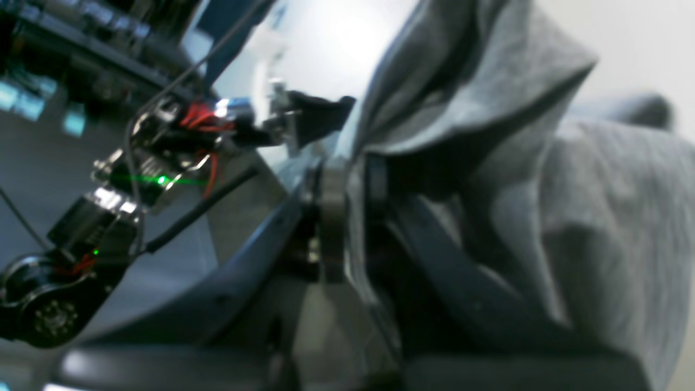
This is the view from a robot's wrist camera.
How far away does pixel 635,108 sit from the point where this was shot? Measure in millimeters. ~186 mm.
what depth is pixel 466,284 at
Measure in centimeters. ~6.0 cm.
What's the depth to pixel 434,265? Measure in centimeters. ~6.4 cm.
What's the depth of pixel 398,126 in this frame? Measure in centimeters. ~10.4 cm.
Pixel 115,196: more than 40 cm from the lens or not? No.
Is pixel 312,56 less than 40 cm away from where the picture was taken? No.
